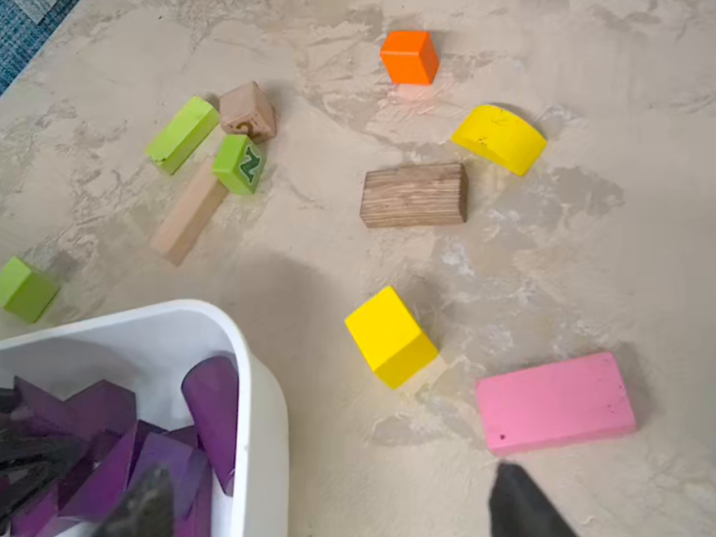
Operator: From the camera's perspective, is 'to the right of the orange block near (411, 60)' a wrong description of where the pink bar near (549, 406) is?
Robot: no
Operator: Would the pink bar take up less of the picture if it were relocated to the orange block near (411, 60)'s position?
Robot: yes
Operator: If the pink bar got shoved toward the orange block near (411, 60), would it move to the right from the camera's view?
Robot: no
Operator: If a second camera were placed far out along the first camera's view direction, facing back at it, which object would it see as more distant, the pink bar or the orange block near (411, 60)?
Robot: the pink bar
